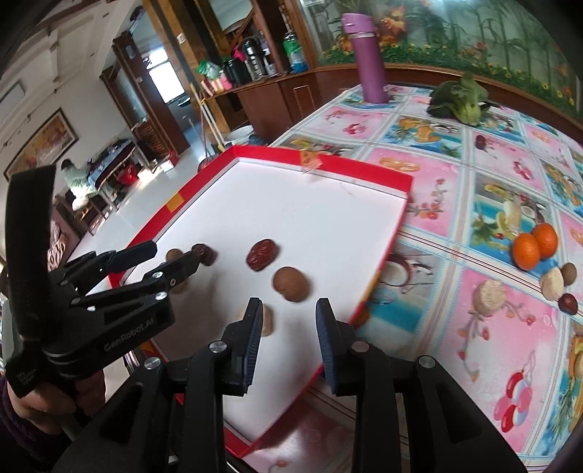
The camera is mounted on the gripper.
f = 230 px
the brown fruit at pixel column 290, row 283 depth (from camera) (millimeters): 154
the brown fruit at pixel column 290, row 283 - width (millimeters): 29
